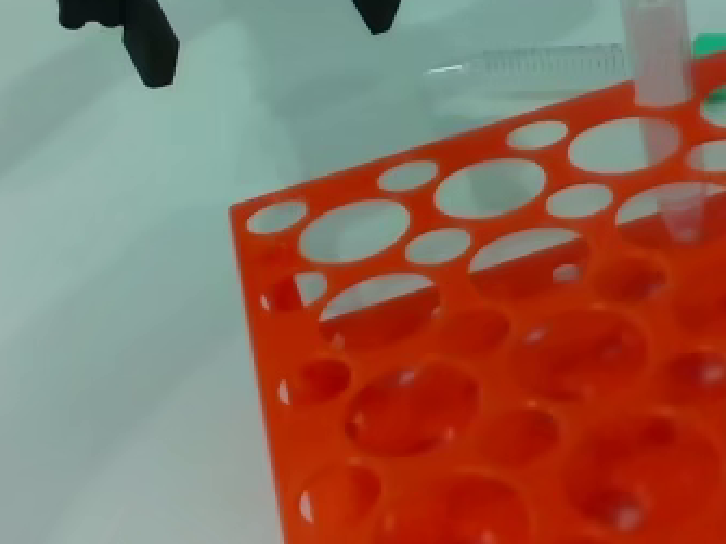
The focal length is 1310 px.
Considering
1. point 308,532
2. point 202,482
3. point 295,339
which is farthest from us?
point 202,482

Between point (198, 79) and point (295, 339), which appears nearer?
point (295, 339)

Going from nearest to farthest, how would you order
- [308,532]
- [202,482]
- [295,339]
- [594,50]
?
[308,532] < [295,339] < [202,482] < [594,50]

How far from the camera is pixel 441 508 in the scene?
26.7 cm

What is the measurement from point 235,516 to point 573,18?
272mm

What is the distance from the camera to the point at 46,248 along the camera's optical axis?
19.51 inches

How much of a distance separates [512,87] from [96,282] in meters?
0.172

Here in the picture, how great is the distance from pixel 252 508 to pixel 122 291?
4.98 inches

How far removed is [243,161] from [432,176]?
14.9 centimetres

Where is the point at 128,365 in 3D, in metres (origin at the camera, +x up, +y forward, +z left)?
(-0.029, 0.425, 0.074)

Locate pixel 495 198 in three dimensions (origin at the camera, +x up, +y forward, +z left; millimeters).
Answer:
(22, 388, -39)

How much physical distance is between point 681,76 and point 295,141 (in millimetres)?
204

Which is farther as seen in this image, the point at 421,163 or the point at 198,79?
the point at 198,79

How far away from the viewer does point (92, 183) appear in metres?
0.527

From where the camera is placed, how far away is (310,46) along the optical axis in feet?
1.891

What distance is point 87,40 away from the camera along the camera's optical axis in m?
0.641

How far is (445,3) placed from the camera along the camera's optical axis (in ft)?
1.893

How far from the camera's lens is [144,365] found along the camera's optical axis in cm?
42.4

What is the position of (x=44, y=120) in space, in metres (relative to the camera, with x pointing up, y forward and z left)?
(0.067, 0.581, 0.139)

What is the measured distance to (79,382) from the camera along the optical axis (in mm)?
426

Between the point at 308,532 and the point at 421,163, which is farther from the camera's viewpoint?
the point at 421,163

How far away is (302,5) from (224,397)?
0.268 metres

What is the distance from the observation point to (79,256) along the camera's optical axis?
486mm
